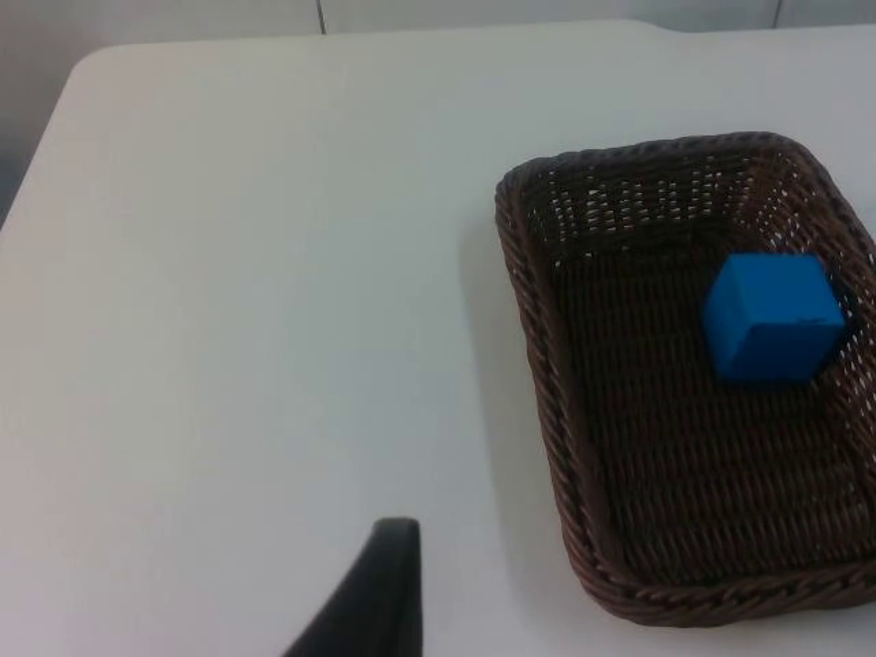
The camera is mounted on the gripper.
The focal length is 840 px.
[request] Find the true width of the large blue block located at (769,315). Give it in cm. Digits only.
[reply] 7.6
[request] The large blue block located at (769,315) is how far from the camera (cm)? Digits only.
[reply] 42.8
